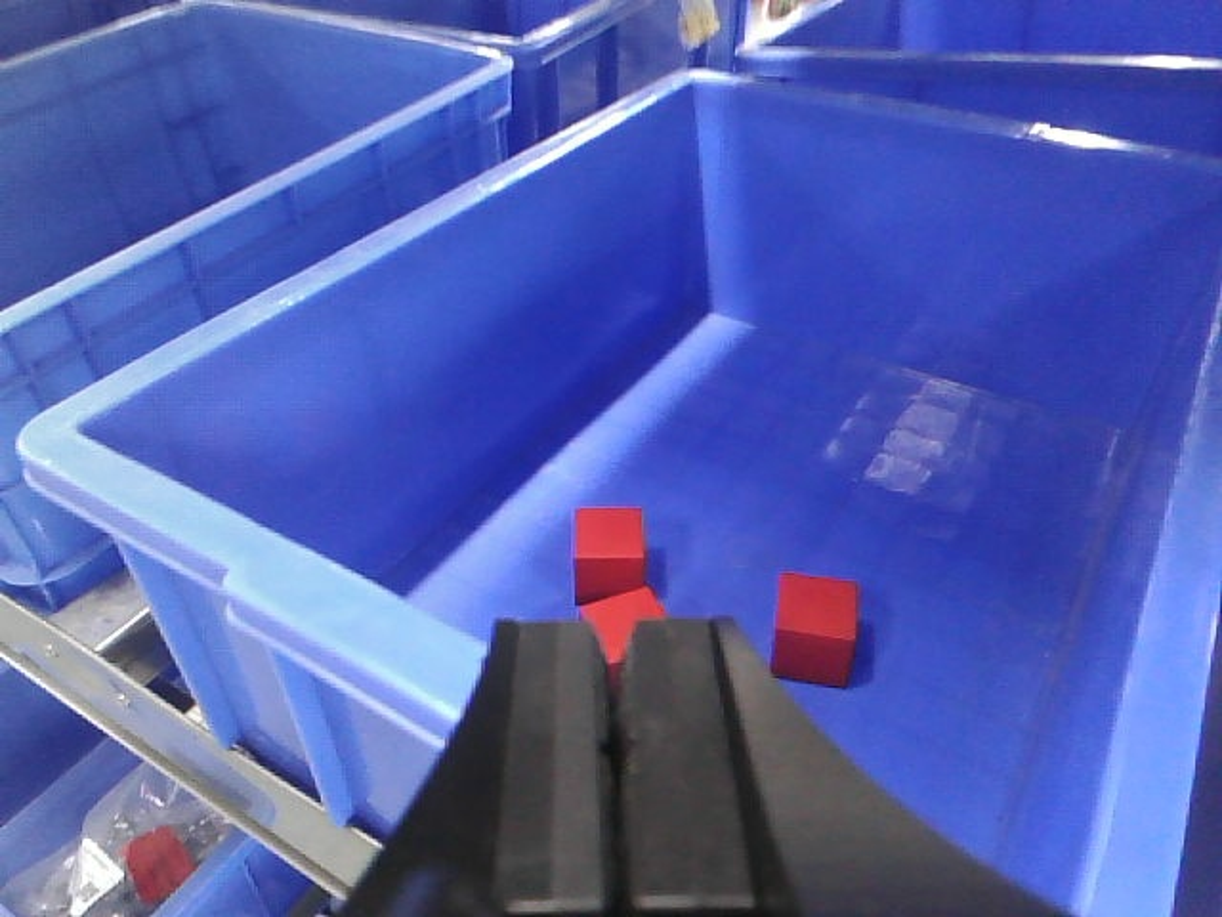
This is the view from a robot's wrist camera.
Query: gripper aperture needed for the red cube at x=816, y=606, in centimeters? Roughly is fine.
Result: The red cube at x=816, y=606: about 4 centimeters.
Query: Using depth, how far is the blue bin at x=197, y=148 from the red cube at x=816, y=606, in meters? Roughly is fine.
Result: Estimated: 0.64 meters.
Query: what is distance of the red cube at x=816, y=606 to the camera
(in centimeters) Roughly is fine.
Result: Roughly 43 centimeters from the viewpoint.
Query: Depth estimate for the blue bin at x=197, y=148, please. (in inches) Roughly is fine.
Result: Looks like 31 inches.
